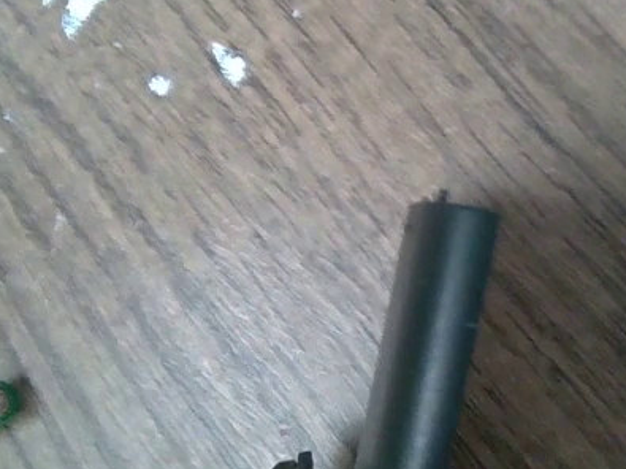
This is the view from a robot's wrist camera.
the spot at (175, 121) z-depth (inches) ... 5
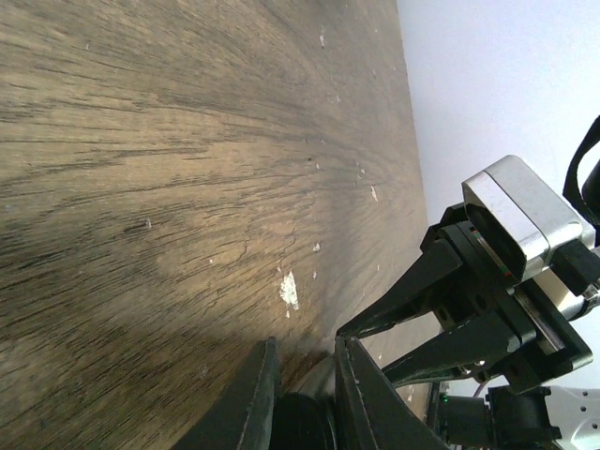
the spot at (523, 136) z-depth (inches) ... 27
